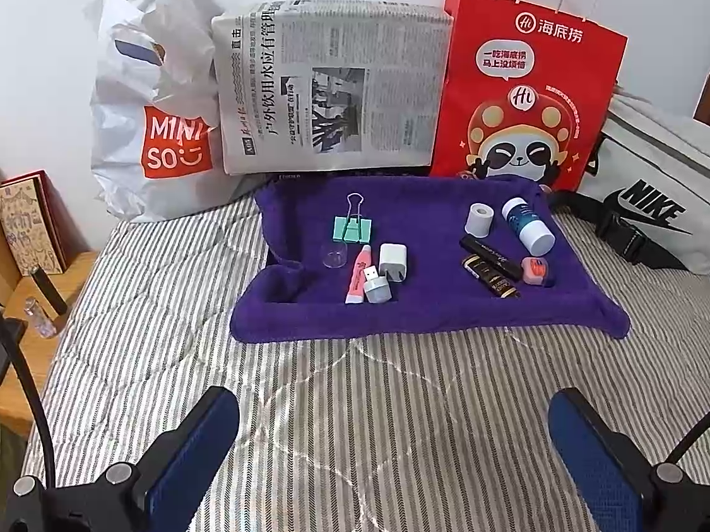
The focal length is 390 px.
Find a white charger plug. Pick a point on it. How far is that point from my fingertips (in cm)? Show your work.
Where the fingertips would meet: at (392, 381), depth ≈ 13.1 cm
White charger plug: at (394, 262), depth ≈ 37.7 cm
Forward = object depth - fingertip depth = 37.7 - 13.1 = 24.6 cm
Right of the fingertips ≈ 0.2 cm
Down from the fingertips ≈ -5.2 cm
Total distance = √(forward² + right² + down²) = √(24.6² + 0.2² + (-5.2)²) = 25.1 cm
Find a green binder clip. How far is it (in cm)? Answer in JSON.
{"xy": [351, 227], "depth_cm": 42.3}
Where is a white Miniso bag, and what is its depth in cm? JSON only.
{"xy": [154, 122], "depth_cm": 34.1}
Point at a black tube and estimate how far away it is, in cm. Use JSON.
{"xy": [489, 249], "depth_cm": 42.2}
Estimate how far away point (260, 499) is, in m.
0.236
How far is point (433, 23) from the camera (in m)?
0.360
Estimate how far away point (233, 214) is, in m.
0.459
